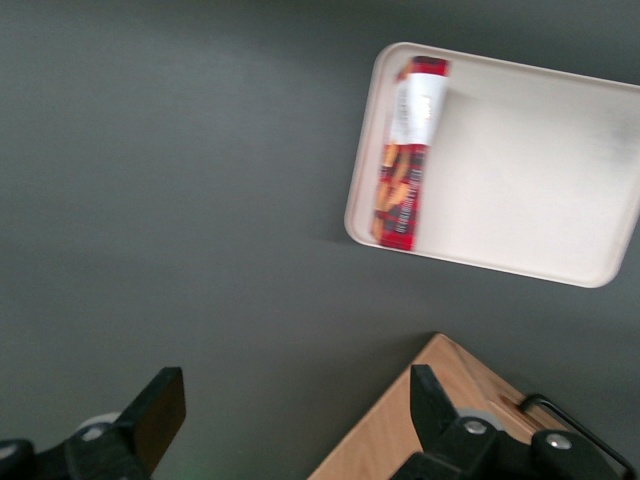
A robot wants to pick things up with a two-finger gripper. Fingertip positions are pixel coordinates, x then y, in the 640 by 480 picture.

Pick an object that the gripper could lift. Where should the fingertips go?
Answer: [[378, 167], [438, 175]]

